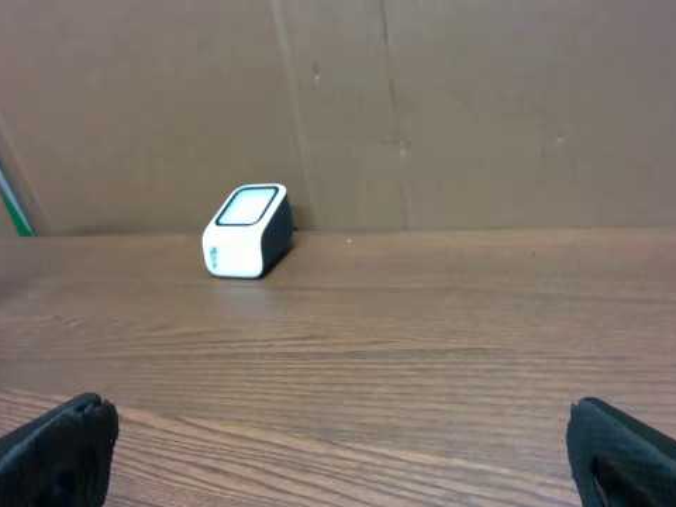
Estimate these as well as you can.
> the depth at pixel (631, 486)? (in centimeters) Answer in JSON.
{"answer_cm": 7.7}
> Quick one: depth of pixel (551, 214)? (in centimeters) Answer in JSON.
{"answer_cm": 57.1}
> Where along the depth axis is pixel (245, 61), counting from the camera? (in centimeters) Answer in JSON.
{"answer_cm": 62.8}
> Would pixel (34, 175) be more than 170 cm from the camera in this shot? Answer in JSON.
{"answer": false}
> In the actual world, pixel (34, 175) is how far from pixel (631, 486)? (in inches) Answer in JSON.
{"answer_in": 41.4}
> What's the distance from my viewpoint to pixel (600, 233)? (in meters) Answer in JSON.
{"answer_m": 0.543}
